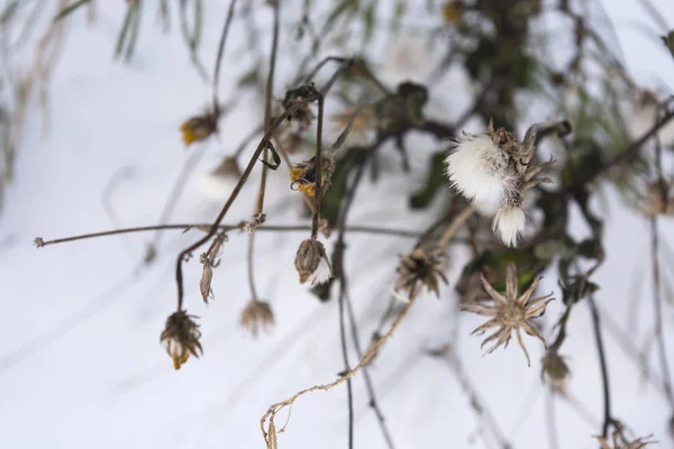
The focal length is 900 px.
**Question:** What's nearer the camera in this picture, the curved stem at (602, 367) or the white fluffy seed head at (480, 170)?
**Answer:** Measured from the camera, the closer of the curved stem at (602, 367) and the white fluffy seed head at (480, 170) is the white fluffy seed head.

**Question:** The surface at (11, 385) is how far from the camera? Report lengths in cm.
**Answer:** Seen from the camera, the surface at (11, 385) lies at a depth of 33.0 centimeters.

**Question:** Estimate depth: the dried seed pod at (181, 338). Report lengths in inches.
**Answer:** The dried seed pod at (181, 338) has a depth from the camera of 8.5 inches.

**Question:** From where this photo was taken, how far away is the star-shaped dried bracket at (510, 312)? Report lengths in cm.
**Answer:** Seen from the camera, the star-shaped dried bracket at (510, 312) lies at a depth of 21.9 centimeters.

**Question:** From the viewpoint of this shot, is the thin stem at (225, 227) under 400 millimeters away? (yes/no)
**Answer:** yes

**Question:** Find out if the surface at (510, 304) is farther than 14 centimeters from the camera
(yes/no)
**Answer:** yes

